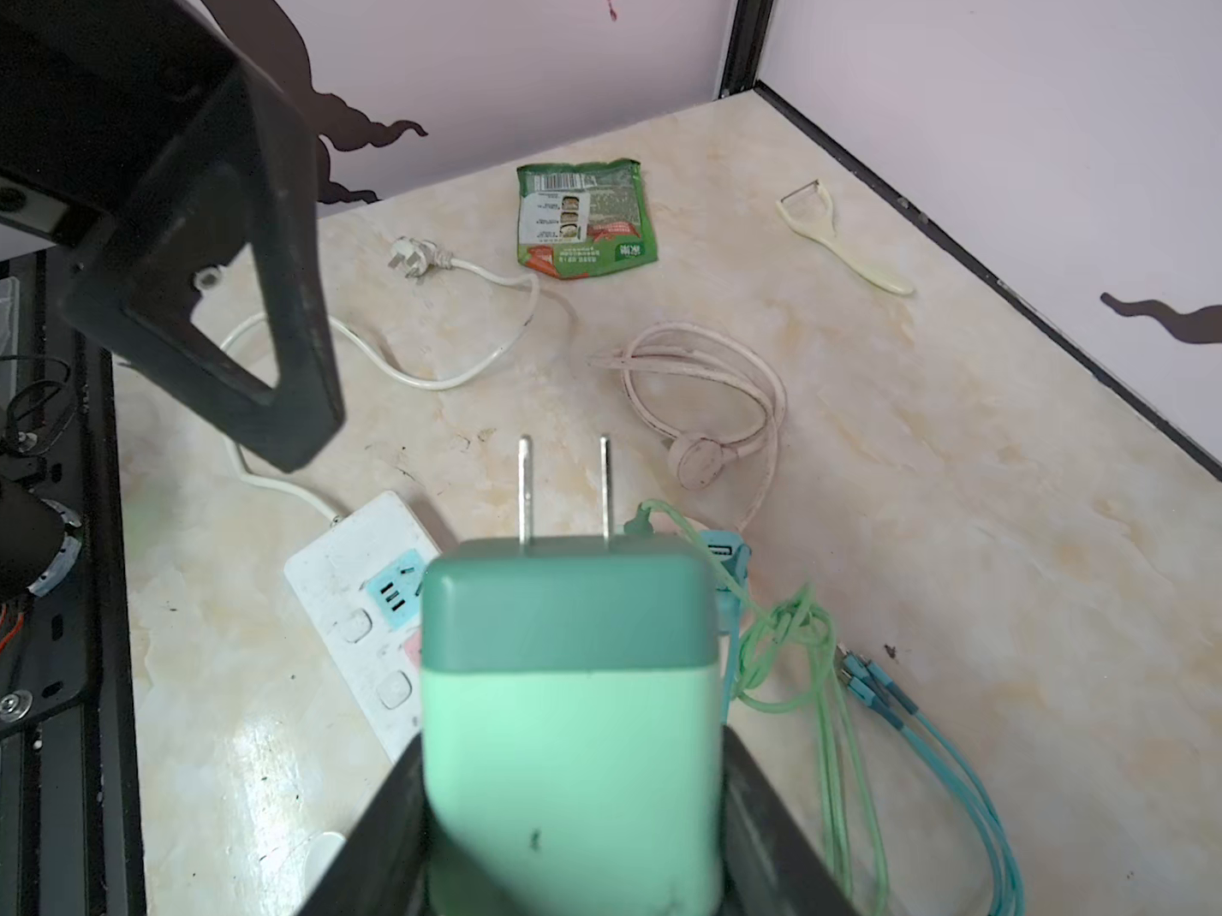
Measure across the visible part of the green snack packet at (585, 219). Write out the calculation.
Actual size ≈ 12.2 cm
Opposite edges: (518, 223), (647, 216)
Size in pixels = sqrt((647 - 518)^2 + (223 - 216)^2) = 129 px
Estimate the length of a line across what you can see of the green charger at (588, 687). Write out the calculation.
Actual size ≈ 4.0 cm
Opposite edges: (422, 689), (720, 686)
Size in pixels = sqrt((720 - 422)^2 + (689 - 686)^2) = 298 px
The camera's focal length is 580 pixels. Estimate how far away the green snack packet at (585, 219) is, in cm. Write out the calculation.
Depth = focal length * actual size / size in pixels = 580 * 12.2 / 129 = 54.9 cm
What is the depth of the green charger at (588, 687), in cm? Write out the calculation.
Depth = focal length * actual size / size in pixels = 580 * 4.0 / 298 = 7.8 cm
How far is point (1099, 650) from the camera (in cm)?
34.7
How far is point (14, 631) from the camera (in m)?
0.339
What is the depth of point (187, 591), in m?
0.364
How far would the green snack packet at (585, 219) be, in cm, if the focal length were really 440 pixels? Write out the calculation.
Depth = focal length * actual size / size in pixels = 440 * 12.2 / 129 = 41.6 cm
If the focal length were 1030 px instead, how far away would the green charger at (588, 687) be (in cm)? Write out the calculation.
Depth = focal length * actual size / size in pixels = 1030 * 4.0 / 298 = 13.8 cm
